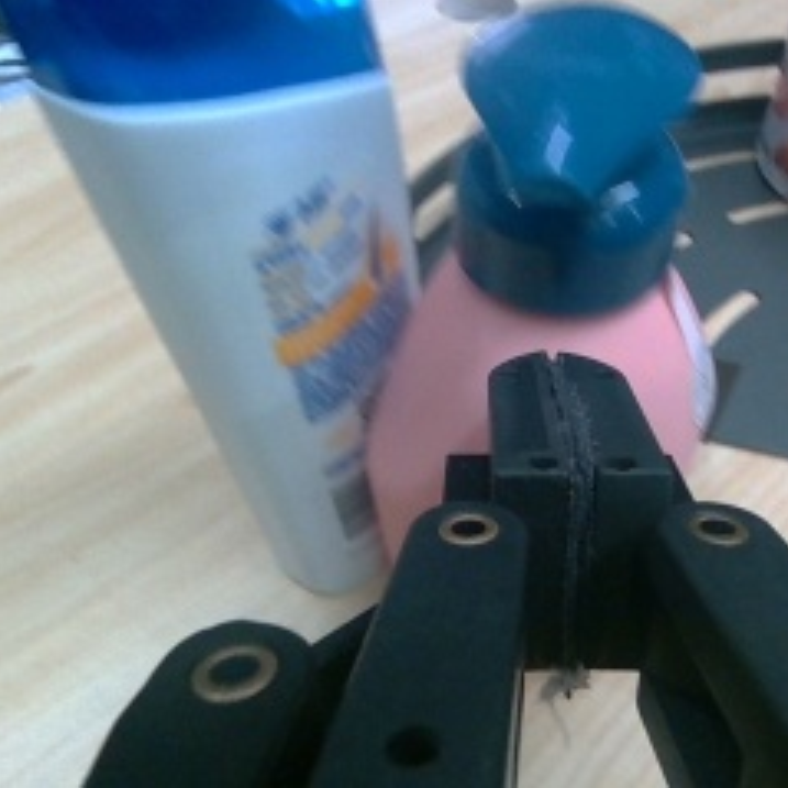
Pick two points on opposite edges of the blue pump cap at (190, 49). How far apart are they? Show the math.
Actual size ≈ 5.1 cm
Edge pixels: (24, 49), (374, 49)
Apparent size = 374 − 24 = 350 px
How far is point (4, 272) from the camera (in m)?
0.29
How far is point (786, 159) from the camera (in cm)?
30.0
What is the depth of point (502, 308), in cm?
11.7
